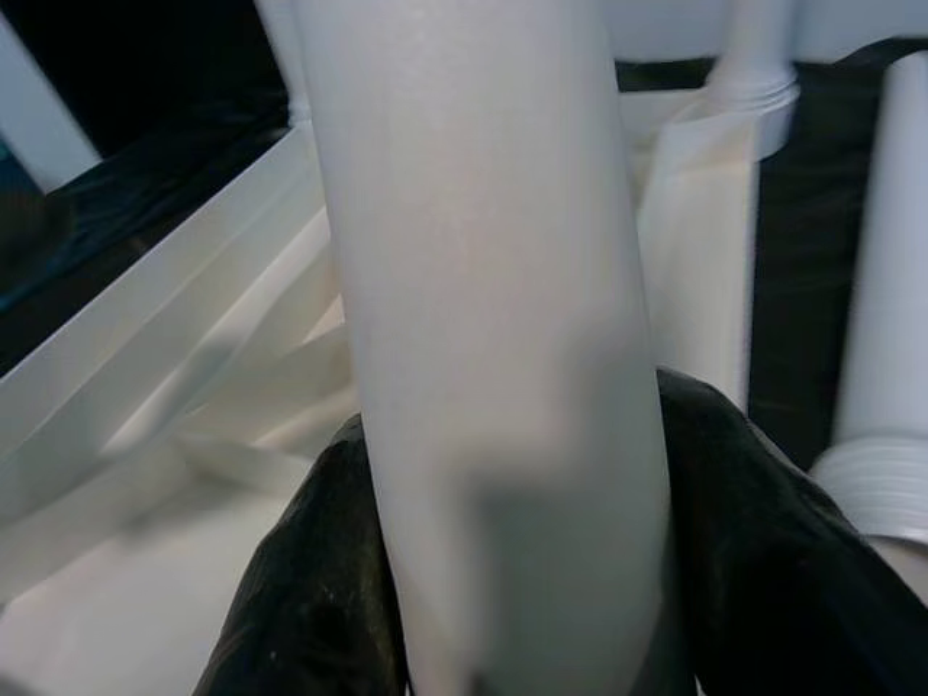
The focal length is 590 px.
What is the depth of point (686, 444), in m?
0.067
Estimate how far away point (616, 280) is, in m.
0.062
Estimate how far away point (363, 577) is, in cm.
5.9
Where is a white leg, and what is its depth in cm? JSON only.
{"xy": [466, 116], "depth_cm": 5.6}
